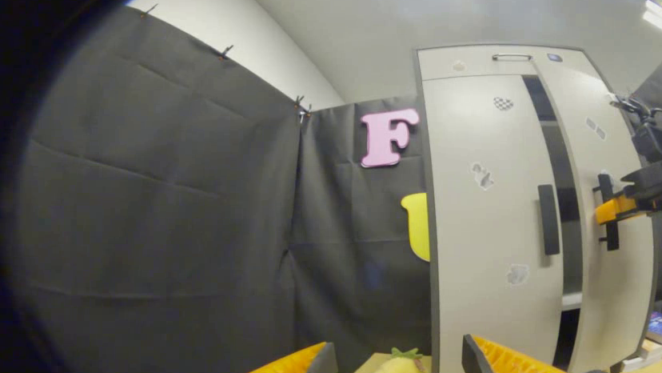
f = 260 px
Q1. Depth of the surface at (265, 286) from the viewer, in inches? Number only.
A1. 39.0

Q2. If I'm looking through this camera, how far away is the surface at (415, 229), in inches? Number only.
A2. 41.3

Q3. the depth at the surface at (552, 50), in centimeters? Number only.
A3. 41.4

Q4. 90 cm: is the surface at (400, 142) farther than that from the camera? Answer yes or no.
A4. Yes

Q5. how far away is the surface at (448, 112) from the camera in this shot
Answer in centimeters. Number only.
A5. 54.8

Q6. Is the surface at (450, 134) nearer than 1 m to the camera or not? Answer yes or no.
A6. Yes

